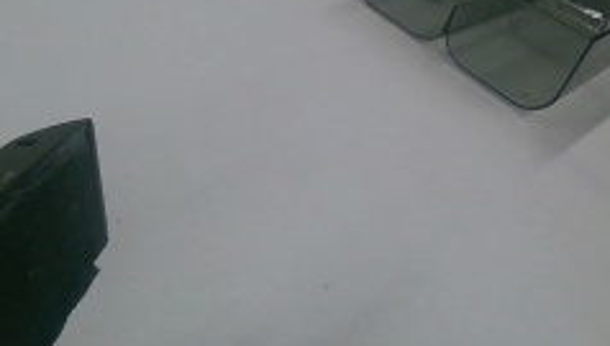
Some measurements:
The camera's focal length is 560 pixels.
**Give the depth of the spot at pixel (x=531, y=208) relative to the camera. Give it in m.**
Around 0.203 m.

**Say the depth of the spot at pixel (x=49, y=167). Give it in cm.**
Around 7.5 cm.

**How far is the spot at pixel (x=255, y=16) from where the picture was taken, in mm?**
Around 260 mm.

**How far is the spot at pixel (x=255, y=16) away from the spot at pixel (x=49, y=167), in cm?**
Around 19.9 cm.

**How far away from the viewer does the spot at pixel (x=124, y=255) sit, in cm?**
Around 15.7 cm.

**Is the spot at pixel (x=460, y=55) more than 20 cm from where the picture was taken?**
Yes.

